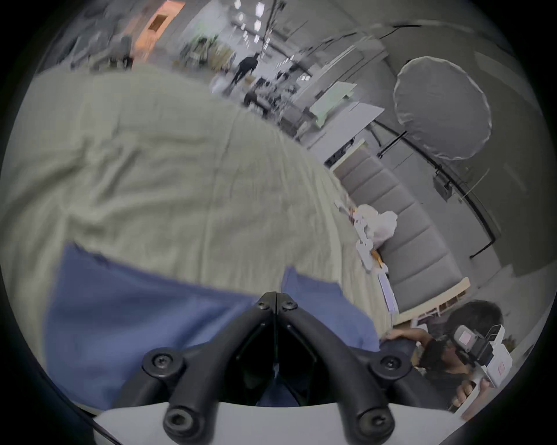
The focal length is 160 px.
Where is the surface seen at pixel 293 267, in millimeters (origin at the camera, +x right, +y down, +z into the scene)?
(23, 75, 265)

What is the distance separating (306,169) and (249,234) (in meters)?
0.571

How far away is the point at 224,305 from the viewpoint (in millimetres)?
148

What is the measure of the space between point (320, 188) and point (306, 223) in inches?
13.04

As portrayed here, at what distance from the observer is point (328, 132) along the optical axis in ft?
9.988

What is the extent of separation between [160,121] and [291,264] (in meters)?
0.383

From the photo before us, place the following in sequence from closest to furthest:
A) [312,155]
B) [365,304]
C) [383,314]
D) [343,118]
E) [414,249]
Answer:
[365,304], [383,314], [414,249], [312,155], [343,118]

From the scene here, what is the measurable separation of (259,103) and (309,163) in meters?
3.293

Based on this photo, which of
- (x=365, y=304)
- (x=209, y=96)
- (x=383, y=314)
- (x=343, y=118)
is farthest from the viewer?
(x=343, y=118)

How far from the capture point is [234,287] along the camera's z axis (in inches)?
6.80

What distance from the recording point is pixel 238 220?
0.242 metres

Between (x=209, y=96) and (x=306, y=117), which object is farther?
(x=306, y=117)

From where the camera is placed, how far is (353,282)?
1.298 feet

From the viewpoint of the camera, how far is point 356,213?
78.8 cm

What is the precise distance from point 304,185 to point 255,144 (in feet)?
0.713

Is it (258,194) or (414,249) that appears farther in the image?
(414,249)

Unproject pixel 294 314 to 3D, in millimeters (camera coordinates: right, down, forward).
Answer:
(8, 49, 79)

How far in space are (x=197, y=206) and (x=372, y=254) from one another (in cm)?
76.4

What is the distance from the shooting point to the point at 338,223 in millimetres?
578

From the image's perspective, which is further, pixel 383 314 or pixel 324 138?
pixel 324 138

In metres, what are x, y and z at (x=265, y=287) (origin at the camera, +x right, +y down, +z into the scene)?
(-0.018, 0.083, 0.202)

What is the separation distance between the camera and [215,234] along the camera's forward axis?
0.198 m

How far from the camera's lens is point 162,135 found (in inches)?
8.68
